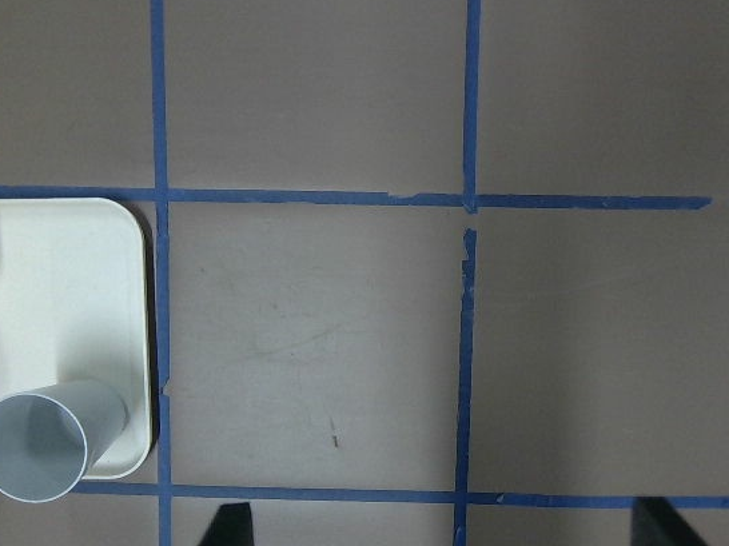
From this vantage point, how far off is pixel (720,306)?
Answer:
around 47.2 cm
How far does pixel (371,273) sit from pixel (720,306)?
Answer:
around 27.5 cm
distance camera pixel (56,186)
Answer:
around 49.8 cm
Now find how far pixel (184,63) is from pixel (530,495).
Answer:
around 43.8 cm
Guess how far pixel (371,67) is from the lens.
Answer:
around 47.7 cm
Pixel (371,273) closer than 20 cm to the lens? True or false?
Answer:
false
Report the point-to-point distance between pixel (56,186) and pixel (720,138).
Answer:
around 51.6 cm
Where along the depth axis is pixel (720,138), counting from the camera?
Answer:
around 46.3 cm
